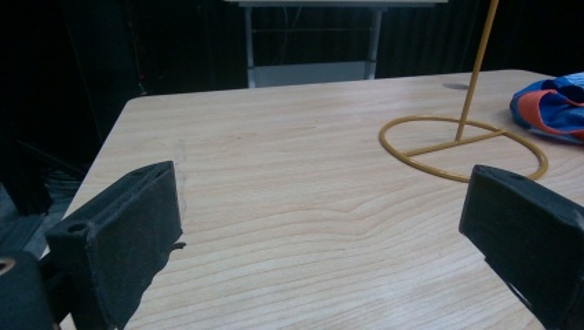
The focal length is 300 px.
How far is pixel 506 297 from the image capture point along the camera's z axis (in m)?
0.158

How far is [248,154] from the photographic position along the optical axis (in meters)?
0.303

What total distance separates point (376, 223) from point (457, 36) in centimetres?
253.6

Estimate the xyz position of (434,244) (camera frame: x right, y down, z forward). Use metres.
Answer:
(0.092, 0.051, 0.193)

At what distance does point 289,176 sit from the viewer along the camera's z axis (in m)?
0.266

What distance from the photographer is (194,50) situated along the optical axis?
1.562 metres

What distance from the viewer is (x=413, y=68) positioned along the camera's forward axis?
2.340m

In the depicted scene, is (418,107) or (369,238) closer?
(369,238)

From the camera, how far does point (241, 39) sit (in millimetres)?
1616

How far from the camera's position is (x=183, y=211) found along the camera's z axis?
0.732 ft

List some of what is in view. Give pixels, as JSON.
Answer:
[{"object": "wire stand", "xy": [463, 140]}]

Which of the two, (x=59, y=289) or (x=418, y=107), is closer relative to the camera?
(x=59, y=289)

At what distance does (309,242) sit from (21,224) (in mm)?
1390

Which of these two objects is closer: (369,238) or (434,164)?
(369,238)

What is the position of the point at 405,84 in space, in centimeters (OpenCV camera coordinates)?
(20.9, -14.9, 54.9)

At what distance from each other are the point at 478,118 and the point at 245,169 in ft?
1.051

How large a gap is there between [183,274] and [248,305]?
0.146ft

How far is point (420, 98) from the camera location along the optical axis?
18.72 inches
